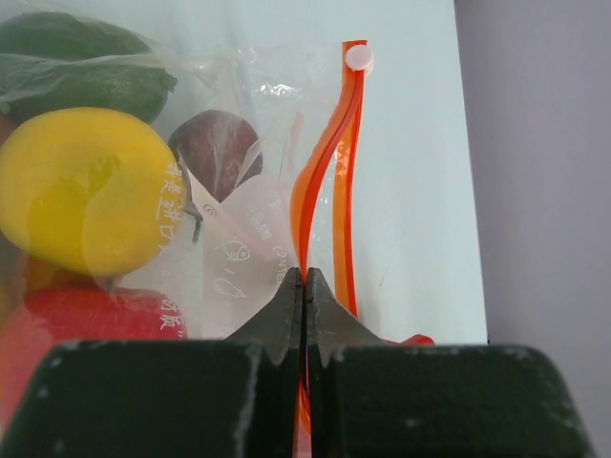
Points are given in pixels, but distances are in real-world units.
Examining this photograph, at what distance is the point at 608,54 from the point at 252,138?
0.501 metres

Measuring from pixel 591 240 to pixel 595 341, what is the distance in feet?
0.573

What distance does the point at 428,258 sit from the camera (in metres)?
0.497

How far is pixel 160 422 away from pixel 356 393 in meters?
0.016

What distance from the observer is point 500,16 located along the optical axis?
1.796 feet

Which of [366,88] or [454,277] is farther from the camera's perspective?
[454,277]

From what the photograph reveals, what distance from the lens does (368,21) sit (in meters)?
0.408

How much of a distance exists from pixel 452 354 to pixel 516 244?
69.4 centimetres

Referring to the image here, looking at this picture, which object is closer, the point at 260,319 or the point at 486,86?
the point at 260,319

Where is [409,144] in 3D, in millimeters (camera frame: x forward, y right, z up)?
(463, 130, 104)

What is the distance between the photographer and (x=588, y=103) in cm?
50.6

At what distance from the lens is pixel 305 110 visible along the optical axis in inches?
12.58

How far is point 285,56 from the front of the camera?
1.056 ft

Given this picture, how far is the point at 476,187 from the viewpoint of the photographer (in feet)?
2.128

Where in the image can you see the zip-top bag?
[250, 229]

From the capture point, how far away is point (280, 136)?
0.303 m

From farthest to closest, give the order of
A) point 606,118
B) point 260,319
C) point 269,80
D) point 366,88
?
point 606,118 → point 366,88 → point 269,80 → point 260,319

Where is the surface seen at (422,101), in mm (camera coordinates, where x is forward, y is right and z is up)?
(482, 153, 165)
